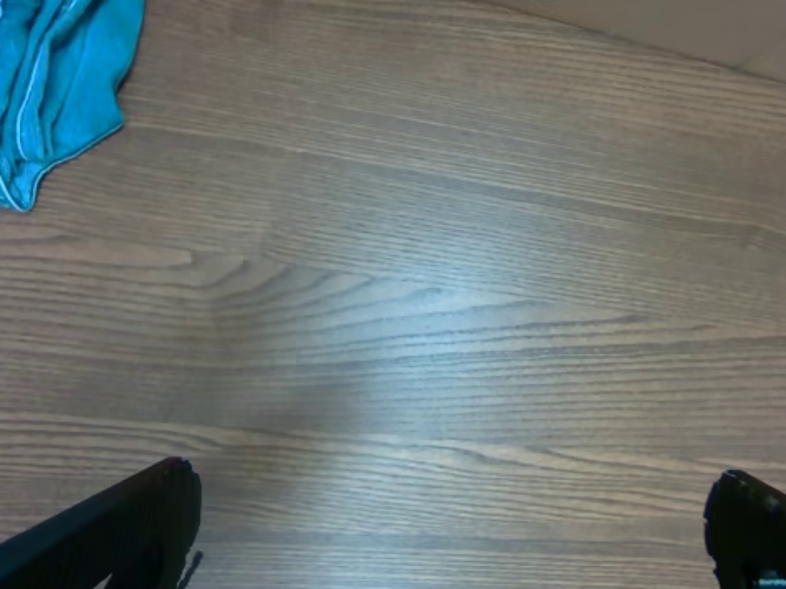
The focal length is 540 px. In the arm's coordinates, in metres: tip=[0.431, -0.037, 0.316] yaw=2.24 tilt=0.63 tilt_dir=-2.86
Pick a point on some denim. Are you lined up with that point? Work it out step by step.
Denim: at (27, 57)
Going straight down, the gripper lands at: (340, 391)
Gap right in the picture ≈ -0.205 m
Gap up in the picture ≈ 0.213 m
Picture right, in the arm's axes = (cos(yaw), sin(yaw)) = (cos(2.24), sin(2.24)) = (-0.620, 0.784)
Picture up, in the arm's axes = (-sin(yaw), cos(yaw)) = (-0.784, -0.620)
Move = gap right · picture right + gap up · picture up = -0.205 · (-0.620, 0.784) + 0.213 · (-0.784, -0.620) = (-0.040, -0.293) m
New position = tip + move = (0.431, -0.037) + (-0.040, -0.293) = (0.391, -0.330) m
Length of the move = √((-0.040)² + (-0.293)²) = 0.296 m
Lined up (within 0.02 m)? 0.296 ≥ 0.02, so no
